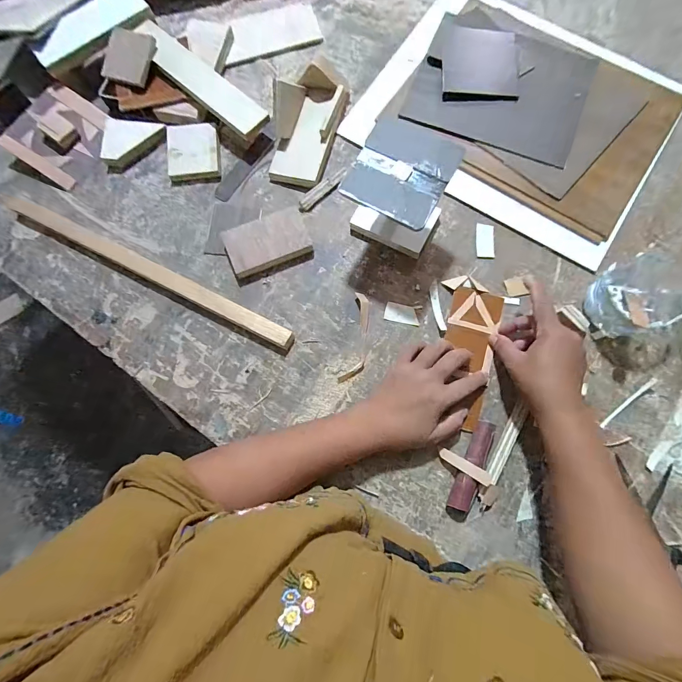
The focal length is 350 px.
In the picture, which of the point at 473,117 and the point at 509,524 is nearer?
the point at 509,524

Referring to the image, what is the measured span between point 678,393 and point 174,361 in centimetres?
61.2

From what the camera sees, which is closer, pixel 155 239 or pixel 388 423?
pixel 388 423

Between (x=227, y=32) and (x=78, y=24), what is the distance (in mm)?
195

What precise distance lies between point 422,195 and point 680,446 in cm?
40.8

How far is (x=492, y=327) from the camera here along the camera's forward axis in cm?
42.5

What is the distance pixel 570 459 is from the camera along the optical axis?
30.7cm

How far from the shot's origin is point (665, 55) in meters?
0.519

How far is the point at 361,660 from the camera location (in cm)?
16.5

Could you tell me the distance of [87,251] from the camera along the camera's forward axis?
0.480m

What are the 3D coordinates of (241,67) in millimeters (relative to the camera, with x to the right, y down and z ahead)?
(-148, -407, 543)

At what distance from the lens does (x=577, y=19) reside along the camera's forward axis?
549 millimetres

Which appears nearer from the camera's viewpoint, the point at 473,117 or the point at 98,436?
the point at 473,117

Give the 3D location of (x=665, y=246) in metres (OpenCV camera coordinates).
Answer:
(0.426, -0.122, 0.442)

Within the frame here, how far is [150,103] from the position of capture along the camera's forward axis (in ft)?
1.664

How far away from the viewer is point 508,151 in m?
0.483

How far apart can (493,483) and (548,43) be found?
2.052 feet

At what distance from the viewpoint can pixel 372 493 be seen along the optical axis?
1.275 feet

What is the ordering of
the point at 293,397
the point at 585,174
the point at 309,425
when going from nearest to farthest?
the point at 309,425, the point at 293,397, the point at 585,174

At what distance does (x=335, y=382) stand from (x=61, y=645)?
12.21 inches

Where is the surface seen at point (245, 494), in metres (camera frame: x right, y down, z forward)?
(-0.090, 0.147, 0.328)

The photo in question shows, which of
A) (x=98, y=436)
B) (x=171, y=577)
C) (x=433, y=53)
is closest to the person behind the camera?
(x=171, y=577)

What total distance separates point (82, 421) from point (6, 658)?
1.388 metres
